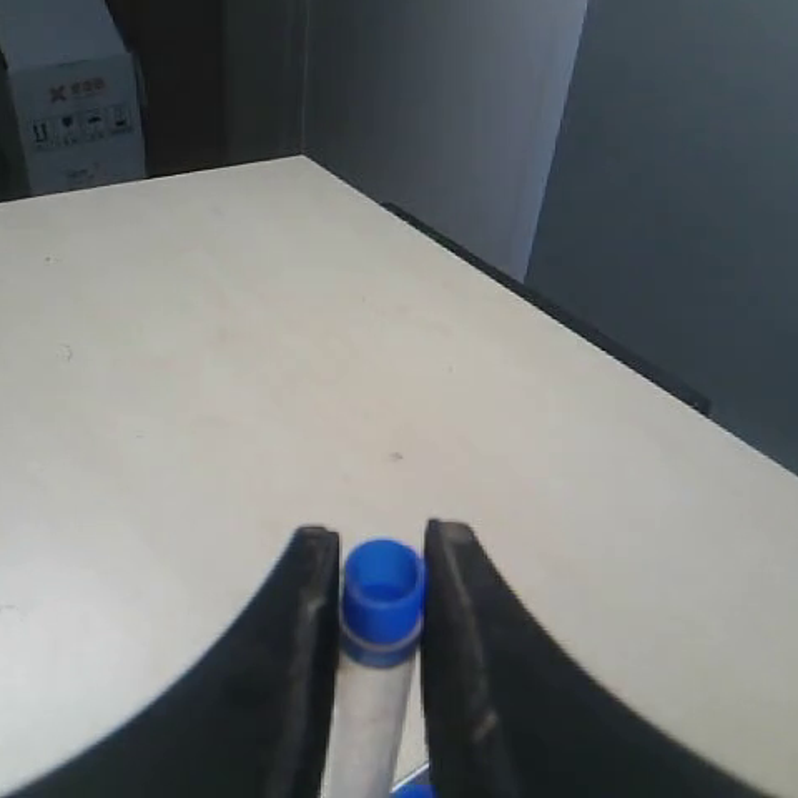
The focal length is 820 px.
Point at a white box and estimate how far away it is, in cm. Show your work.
Position in the image: (65, 100)
Edges: (13, 102), (135, 74)
Span in the image = √((135 - 13)² + (102 - 74)²) = 125 px
Real span ≈ 19.2 cm
Distance = focal length · real span / span in the image = 820 · 19.2 / 125 = 126.0 cm
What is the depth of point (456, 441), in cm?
47.4
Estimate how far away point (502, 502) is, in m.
0.436
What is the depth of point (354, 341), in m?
0.548
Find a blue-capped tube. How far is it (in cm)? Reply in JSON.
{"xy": [381, 602], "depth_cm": 11.5}
